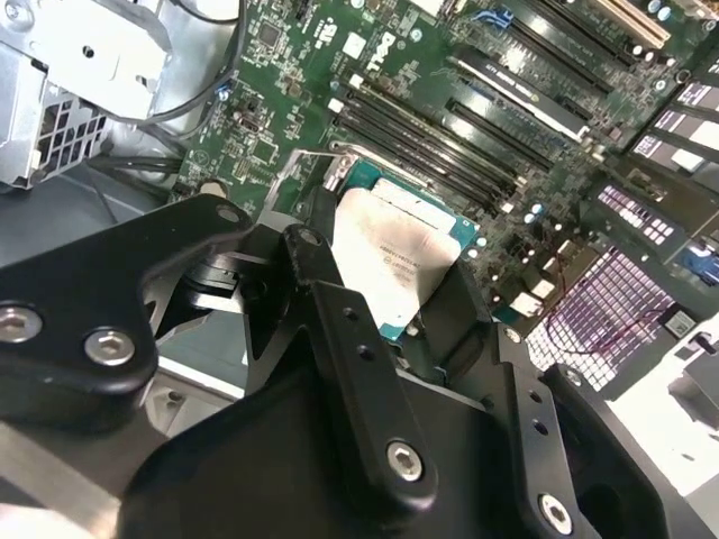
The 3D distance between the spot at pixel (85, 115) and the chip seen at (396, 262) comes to 11 in.
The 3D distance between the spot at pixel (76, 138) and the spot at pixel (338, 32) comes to 8 in.
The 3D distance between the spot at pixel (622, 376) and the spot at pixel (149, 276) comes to 11 in.
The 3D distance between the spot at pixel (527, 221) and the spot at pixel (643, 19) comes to 6 in.
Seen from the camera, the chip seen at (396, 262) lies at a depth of 6 in.
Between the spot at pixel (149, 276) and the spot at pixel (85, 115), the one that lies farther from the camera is the spot at pixel (85, 115).
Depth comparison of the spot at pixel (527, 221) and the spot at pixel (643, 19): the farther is the spot at pixel (527, 221).
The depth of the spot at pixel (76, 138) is 12 in.
